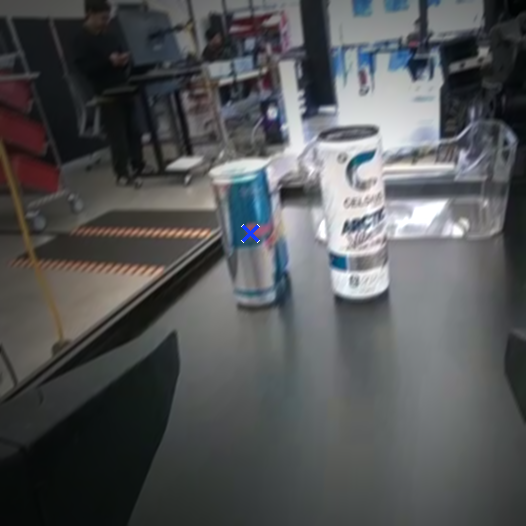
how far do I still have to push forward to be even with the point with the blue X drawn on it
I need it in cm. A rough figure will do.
33 centimetres along the approach axis.

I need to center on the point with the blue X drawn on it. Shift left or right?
Left, judging by the image.

